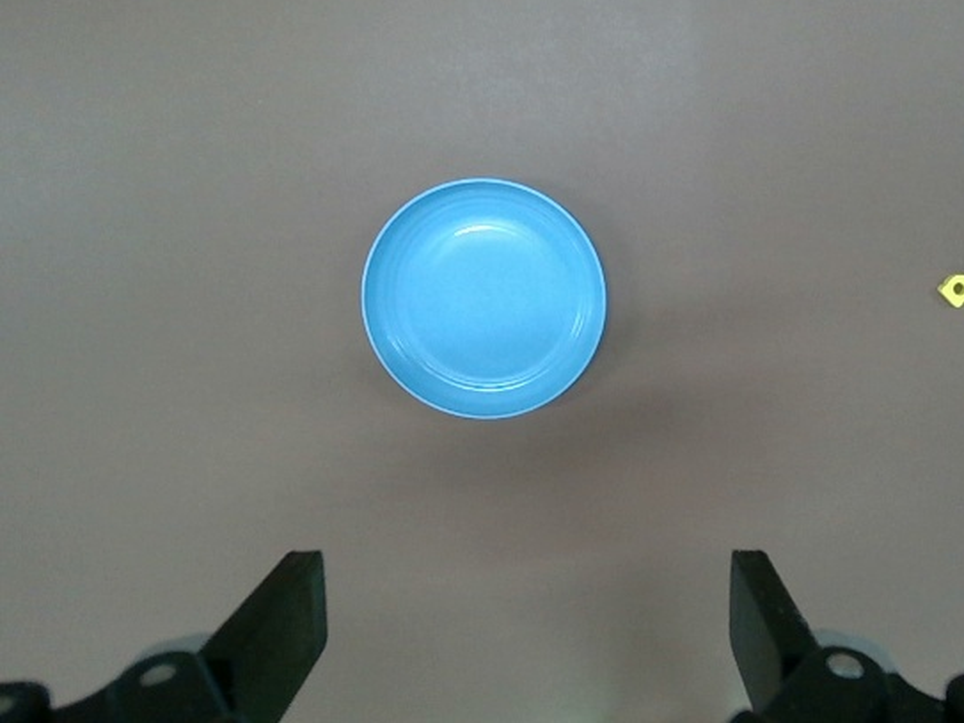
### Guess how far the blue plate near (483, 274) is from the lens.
~574 millimetres.

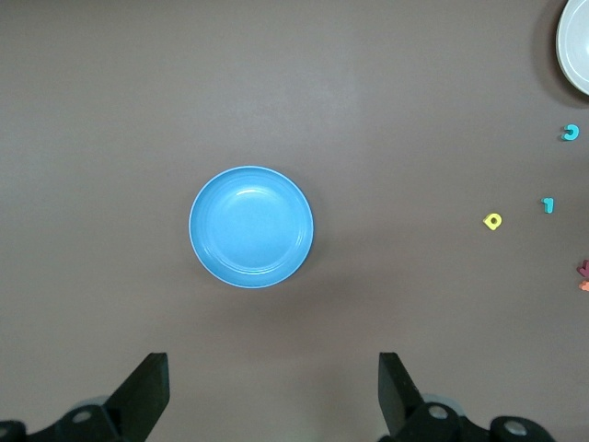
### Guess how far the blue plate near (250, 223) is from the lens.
~587 millimetres.

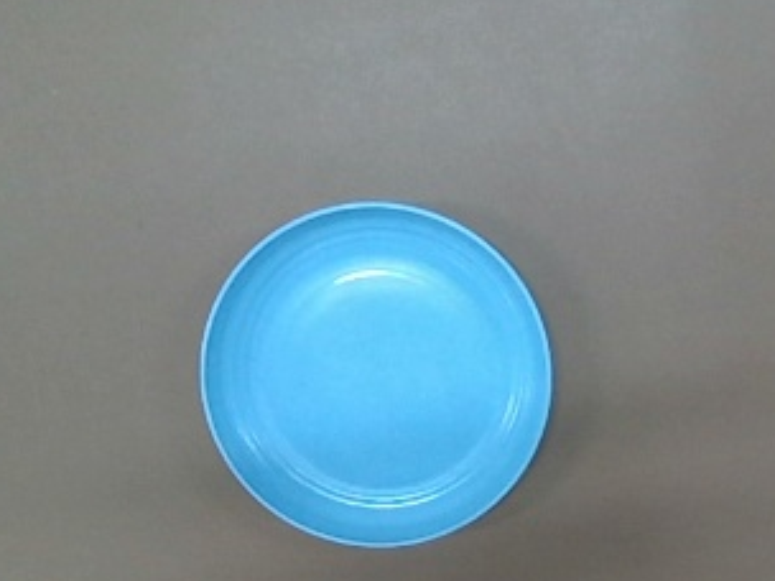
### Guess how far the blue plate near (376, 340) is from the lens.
~574 millimetres.

